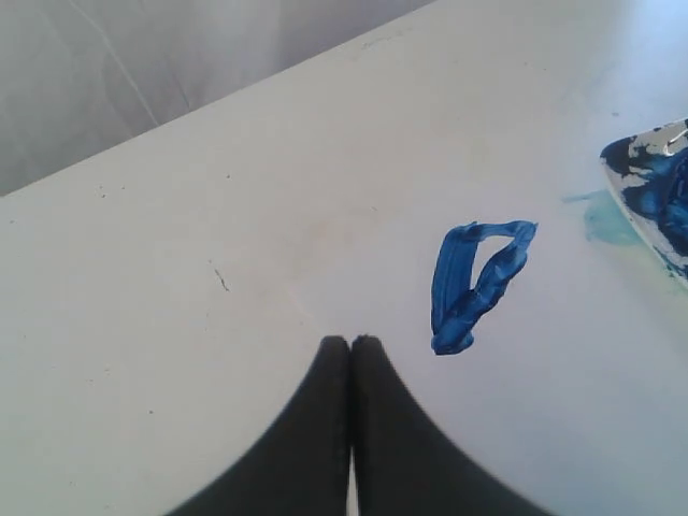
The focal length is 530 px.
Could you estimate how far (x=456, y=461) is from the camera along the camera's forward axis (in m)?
0.072

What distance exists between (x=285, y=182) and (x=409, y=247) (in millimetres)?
157

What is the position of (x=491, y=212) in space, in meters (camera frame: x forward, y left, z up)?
(0.448, -0.127, 0.018)

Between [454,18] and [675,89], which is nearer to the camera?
[675,89]

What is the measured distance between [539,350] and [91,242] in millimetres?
414

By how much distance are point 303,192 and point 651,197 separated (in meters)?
0.293

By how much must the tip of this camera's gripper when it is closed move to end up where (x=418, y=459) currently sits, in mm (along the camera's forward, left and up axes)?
(-49, -9, 2)

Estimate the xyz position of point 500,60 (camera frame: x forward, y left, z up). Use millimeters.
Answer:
(612, -182, 199)

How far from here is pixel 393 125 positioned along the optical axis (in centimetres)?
56.4

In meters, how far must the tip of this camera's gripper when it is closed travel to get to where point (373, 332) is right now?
0.277

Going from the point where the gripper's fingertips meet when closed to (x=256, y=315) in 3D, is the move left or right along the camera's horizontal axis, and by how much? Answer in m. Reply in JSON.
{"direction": "left", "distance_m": 0.070}

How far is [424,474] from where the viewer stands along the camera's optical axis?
67 mm

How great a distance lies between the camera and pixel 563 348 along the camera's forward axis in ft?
1.168

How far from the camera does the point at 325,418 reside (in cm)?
8.2

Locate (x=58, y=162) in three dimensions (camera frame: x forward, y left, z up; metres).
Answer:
(0.630, 0.334, 0.084)

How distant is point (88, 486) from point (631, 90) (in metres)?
0.576

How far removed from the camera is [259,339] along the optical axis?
407mm

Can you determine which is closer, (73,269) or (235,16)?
(73,269)

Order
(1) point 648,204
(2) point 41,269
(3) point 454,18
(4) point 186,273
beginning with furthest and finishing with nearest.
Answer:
(3) point 454,18, (2) point 41,269, (4) point 186,273, (1) point 648,204

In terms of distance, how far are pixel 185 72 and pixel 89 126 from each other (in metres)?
0.127

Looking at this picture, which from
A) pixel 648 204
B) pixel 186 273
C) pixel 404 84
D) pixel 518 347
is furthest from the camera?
pixel 404 84

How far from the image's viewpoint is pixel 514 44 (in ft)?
2.067

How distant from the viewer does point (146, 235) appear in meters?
0.510

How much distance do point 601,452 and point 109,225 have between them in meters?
0.462

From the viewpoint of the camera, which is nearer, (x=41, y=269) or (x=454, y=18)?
(x=41, y=269)

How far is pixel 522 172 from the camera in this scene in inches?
18.75

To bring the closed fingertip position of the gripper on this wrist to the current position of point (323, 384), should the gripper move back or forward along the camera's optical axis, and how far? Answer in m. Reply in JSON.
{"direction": "back", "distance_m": 0.027}
